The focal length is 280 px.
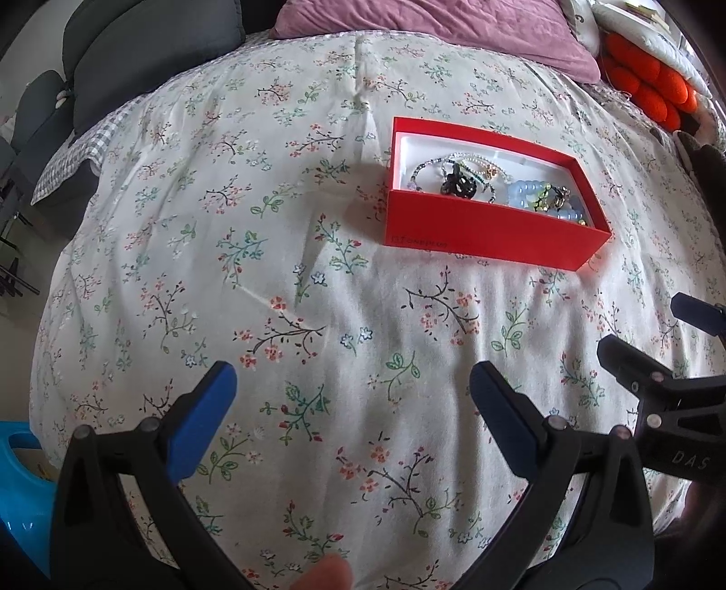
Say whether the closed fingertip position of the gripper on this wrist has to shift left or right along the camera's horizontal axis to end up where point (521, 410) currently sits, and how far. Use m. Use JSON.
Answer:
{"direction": "right", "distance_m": 0.054}

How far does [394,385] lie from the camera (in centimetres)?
16.1

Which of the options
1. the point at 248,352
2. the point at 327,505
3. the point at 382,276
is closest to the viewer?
the point at 327,505

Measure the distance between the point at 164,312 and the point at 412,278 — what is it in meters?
0.194

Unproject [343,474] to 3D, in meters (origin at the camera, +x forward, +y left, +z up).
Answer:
(0.134, 0.004, -0.108)

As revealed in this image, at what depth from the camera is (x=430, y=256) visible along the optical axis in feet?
0.653

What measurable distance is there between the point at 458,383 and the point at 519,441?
99 mm

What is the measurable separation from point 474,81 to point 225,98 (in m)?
0.366

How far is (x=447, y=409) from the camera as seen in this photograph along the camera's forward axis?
0.152 meters

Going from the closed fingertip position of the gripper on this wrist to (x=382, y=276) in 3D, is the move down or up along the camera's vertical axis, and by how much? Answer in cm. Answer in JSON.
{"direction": "up", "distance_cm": 4.1}

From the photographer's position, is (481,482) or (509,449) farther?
(481,482)

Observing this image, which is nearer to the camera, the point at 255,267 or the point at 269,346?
the point at 269,346

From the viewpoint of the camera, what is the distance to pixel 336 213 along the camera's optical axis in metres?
0.213

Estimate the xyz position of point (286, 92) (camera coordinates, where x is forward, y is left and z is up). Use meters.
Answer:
(0.308, 0.089, 0.263)

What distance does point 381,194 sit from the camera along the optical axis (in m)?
0.227

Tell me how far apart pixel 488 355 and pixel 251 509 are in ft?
0.598

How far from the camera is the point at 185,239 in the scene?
0.221m

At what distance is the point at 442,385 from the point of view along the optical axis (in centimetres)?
16.0

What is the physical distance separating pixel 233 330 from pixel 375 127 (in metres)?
0.243

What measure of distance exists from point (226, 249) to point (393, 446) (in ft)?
0.618

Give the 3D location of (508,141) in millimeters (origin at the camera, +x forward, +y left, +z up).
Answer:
(189, -136, 124)

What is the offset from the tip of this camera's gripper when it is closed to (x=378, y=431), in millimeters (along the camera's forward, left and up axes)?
(16, -16, -50)

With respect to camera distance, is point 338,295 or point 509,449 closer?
point 509,449

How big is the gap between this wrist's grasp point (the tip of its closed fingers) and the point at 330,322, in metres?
0.051

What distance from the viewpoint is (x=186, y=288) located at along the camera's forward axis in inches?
7.74

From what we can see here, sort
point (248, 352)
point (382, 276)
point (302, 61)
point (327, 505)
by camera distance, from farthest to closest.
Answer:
point (302, 61) → point (382, 276) → point (248, 352) → point (327, 505)

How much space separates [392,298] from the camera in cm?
18.6
